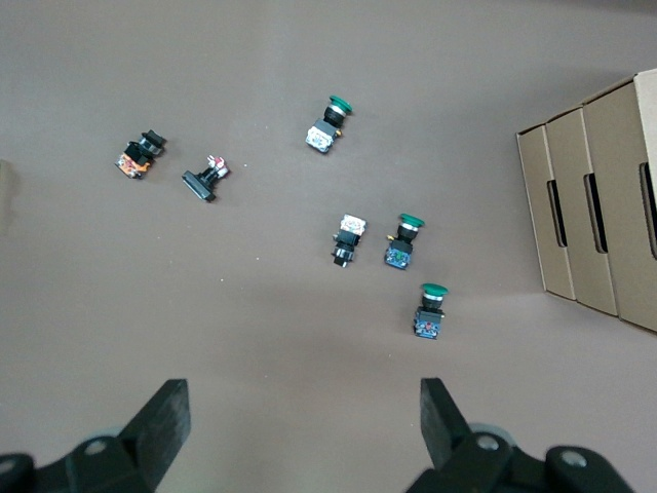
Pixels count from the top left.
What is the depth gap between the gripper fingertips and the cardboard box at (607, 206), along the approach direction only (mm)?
252
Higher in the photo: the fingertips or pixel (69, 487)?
the fingertips
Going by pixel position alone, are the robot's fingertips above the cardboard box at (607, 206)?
no
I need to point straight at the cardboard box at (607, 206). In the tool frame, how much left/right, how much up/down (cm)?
30.0 to the right and 7.3 up
